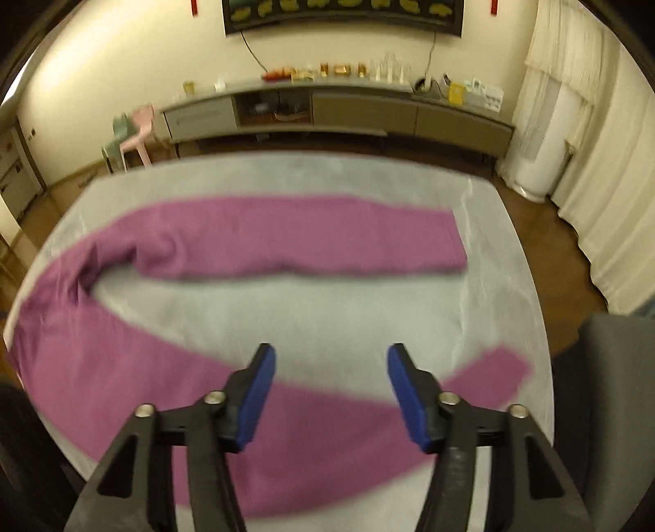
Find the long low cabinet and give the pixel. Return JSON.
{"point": [327, 110]}
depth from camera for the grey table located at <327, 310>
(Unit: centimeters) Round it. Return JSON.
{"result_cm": 27}
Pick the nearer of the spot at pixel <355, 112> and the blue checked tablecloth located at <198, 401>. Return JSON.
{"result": null}
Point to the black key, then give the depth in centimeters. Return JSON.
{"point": null, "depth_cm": null}
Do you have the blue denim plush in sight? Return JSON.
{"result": false}
